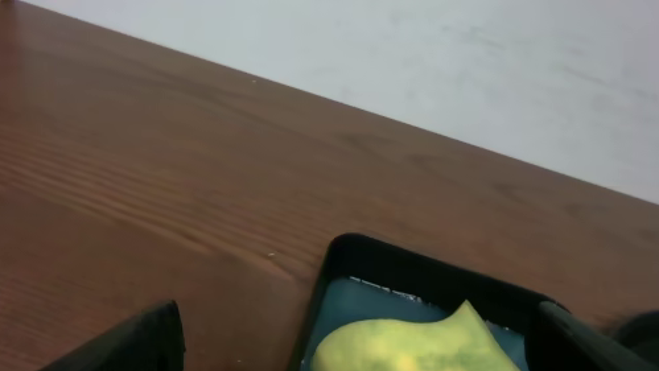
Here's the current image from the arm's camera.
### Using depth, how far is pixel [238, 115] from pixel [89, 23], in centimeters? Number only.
29

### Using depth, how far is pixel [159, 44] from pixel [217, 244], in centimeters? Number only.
39

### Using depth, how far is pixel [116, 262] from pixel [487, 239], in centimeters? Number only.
32

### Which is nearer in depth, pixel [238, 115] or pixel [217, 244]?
pixel [217, 244]

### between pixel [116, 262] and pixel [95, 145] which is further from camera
pixel [95, 145]

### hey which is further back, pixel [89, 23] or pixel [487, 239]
pixel [89, 23]

